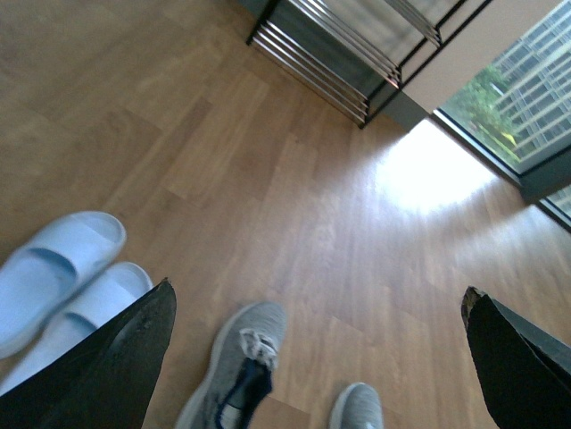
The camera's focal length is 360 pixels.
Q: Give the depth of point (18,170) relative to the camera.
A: 54.6cm.
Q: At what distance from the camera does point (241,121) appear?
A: 87.6cm.
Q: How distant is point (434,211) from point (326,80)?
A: 57.1cm.
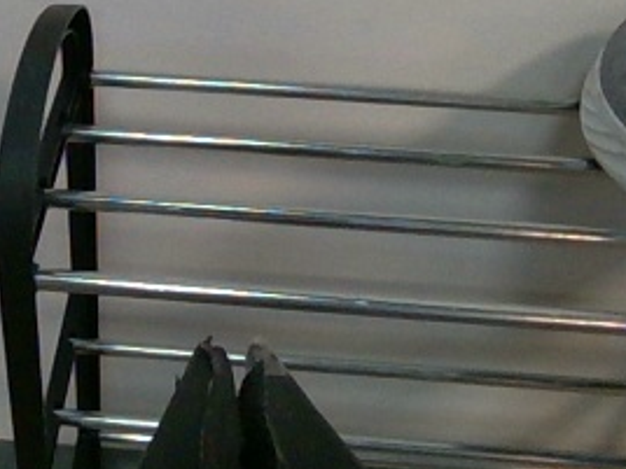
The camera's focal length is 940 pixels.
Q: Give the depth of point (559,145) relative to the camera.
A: 57.4cm.
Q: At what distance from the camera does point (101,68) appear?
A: 53.3cm.
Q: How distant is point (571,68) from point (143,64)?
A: 24.1cm.
